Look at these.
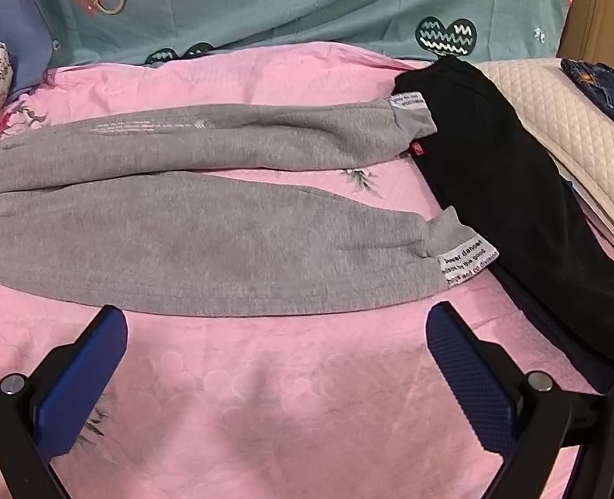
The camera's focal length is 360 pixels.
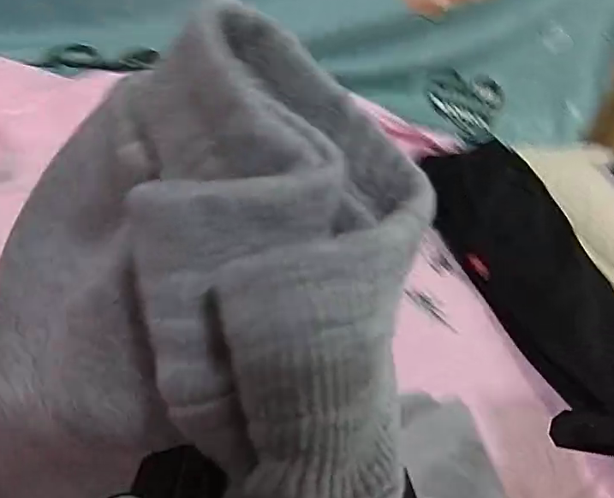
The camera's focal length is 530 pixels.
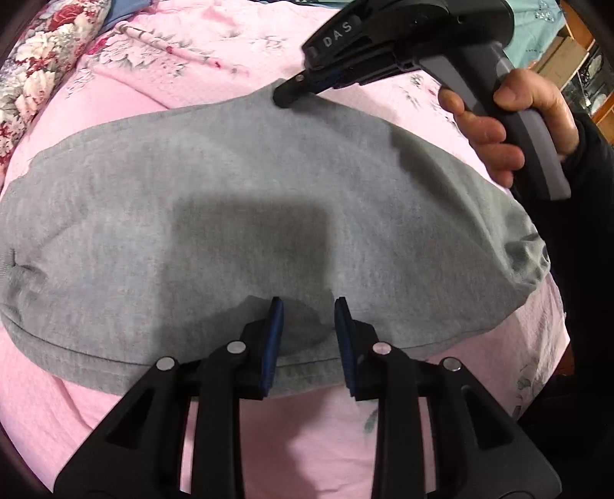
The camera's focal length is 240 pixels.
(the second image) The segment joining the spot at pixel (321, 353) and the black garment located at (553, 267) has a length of 548 millimetres.
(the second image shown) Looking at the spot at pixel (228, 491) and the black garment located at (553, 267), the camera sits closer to the spot at pixel (228, 491).
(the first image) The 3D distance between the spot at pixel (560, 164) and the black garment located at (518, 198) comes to 151 millimetres.
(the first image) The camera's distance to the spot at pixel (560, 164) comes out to 424 millimetres.
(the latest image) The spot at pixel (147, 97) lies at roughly 167 millimetres from the camera.
